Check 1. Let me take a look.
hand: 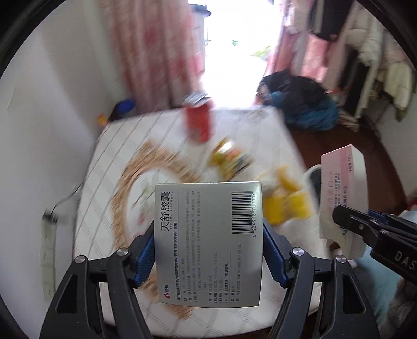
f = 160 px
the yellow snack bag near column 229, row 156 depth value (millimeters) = 303
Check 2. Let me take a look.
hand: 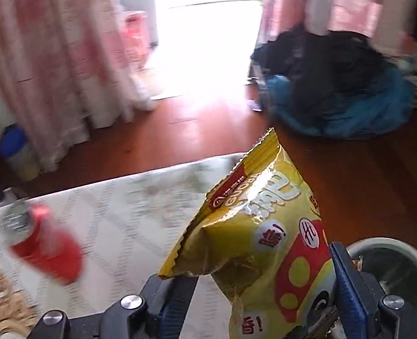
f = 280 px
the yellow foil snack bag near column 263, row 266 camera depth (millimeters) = 80
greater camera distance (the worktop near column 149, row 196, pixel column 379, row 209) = pixel column 379, row 209
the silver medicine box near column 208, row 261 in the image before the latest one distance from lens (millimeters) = 88
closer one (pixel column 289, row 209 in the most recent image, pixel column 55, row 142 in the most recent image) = pixel column 289, row 209 in the most recent image
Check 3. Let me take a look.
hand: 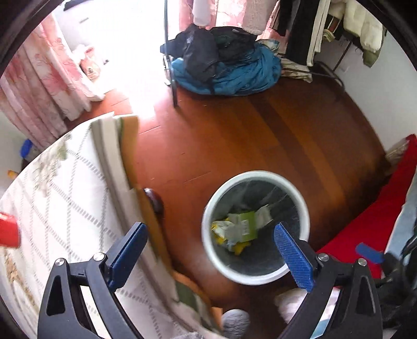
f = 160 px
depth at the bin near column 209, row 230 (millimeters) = 315
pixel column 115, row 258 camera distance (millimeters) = 64
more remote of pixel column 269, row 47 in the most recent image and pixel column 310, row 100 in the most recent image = pixel column 310, row 100 in the most recent image
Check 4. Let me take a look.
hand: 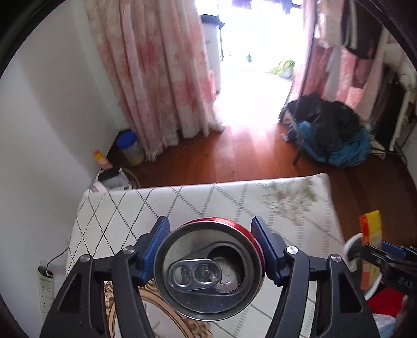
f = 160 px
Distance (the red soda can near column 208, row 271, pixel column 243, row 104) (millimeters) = 1383
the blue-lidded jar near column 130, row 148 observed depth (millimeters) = 816
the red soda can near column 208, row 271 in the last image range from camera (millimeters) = 81
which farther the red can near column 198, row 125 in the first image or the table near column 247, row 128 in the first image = table
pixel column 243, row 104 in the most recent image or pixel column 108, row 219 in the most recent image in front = pixel column 108, row 219 in the most recent image
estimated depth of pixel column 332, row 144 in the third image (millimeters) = 741
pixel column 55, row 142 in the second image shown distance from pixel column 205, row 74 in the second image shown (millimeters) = 766
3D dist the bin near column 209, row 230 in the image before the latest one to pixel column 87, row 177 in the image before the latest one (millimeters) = 244
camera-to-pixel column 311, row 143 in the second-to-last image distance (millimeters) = 725
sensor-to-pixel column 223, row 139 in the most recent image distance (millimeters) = 1009
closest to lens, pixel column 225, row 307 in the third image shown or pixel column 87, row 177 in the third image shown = pixel column 87, row 177 in the third image shown
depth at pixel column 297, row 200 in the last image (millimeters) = 268
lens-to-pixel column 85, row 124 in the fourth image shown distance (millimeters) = 654
